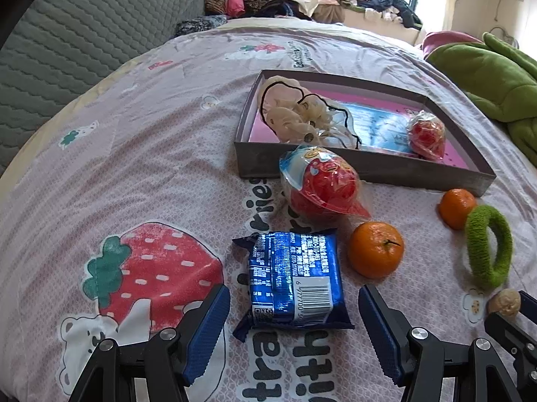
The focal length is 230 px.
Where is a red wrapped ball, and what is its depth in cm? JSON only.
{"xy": [324, 187], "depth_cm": 13.8}
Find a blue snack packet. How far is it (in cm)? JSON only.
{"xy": [294, 279], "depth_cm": 12.3}
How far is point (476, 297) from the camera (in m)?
0.14
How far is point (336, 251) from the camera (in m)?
0.14
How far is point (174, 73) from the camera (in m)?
0.35
